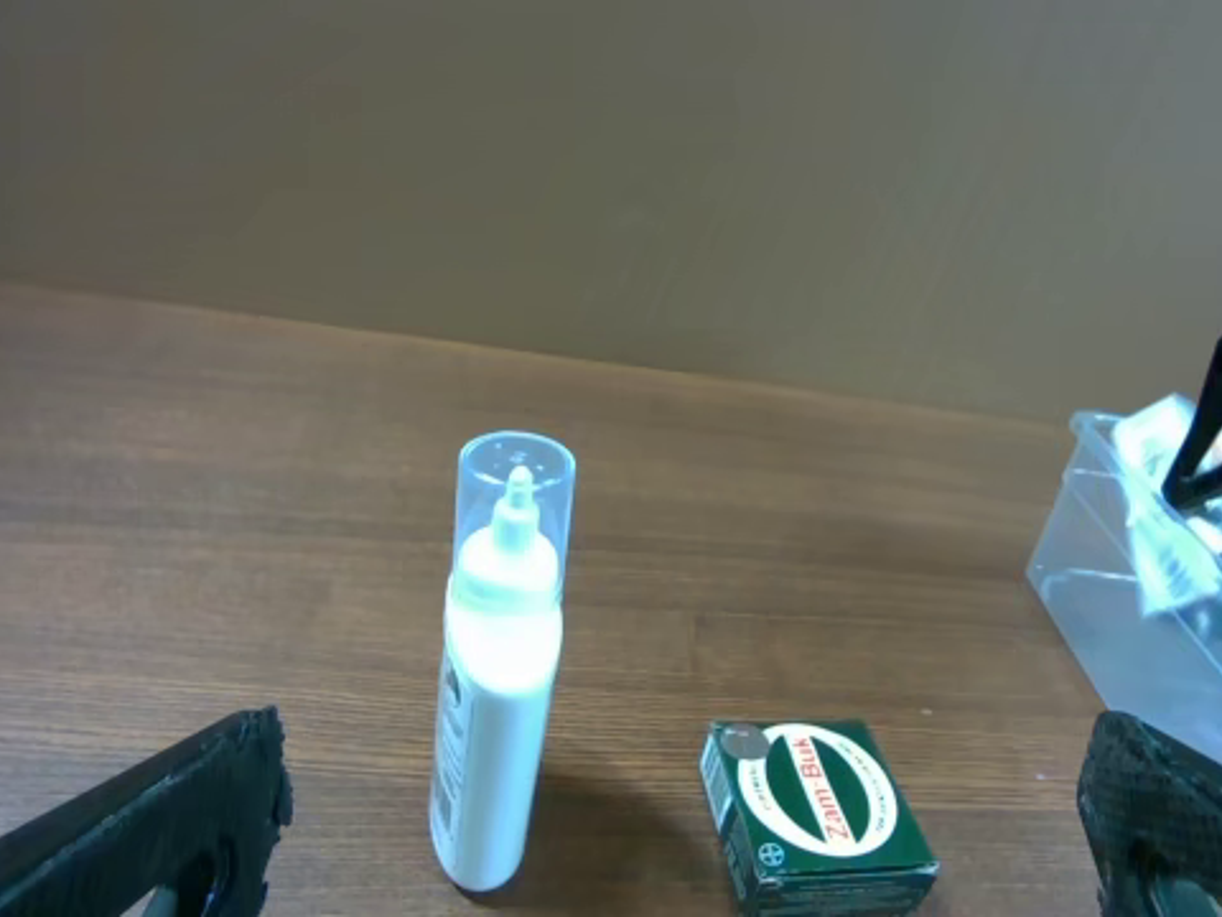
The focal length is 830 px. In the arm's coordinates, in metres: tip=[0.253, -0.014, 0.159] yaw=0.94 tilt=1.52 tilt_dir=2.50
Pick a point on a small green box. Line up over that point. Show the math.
Small green box: pixel (826, 852)
Where the gripper would land: below the image
Error right in the image ~ 0.074 m
Error up in the image ~ 0.101 m
Image right, in the arm's axes = (cos(yaw), sin(yaw)) = (cos(0.94), sin(0.94)) = (0.590, 0.808)
Image up, in the arm's axes = (-sin(yaw), cos(yaw)) = (-0.808, 0.590)
Move = error right * image right + error up * image up = 0.074 * (0.590, 0.808) + 0.101 * (-0.808, 0.590) = (-0.038, 0.119) m
New position = tip + move = (0.253, -0.014) + (-0.038, 0.119) = (0.215, 0.105) m
Length of the move = sqrt((-0.038)**2 + 0.119**2) = 0.125 m
Lined up before the move (within 0.02 m)? 0.125 >= 0.02, so no
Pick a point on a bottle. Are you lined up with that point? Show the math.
Bottle: pixel (515, 487)
Where the gripper would land: below the image
Error right in the image ~ -0.035 m
Error up in the image ~ 0.099 m
Image right, in the arm's axes = (cos(yaw), sin(yaw)) = (cos(0.94), sin(0.94)) = (0.590, 0.808)
Image up, in the arm's axes = (-sin(yaw), cos(yaw)) = (-0.808, 0.590)
Move = error right * image right + error up * image up = -0.035 * (0.590, 0.808) + 0.099 * (-0.808, 0.590) = (-0.101, 0.030) m
New position = tip + move = (0.253, -0.014) + (-0.101, 0.030) = (0.152, 0.016) m
Length of the move = sqrt((-0.101)**2 + 0.030**2) = 0.105 m
Lined up (within 0.02 m)? 0.105 >= 0.02, so no
